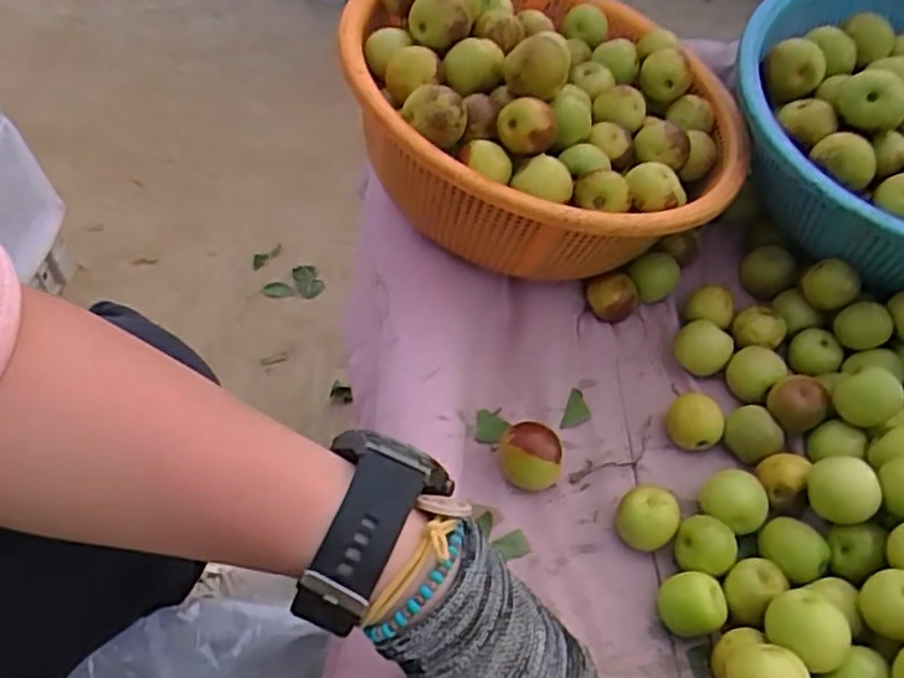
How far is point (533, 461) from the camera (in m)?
0.401
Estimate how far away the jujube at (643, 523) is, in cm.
39.1
